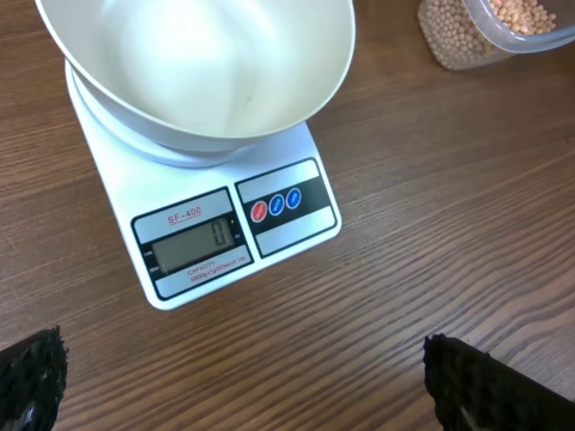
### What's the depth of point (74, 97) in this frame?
23.4 centimeters

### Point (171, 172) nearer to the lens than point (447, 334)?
yes

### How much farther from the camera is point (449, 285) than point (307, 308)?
5.7 centimeters

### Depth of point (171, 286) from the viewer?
24.0 centimeters

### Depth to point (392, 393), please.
30.5 centimeters

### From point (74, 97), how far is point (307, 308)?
21.4 centimeters

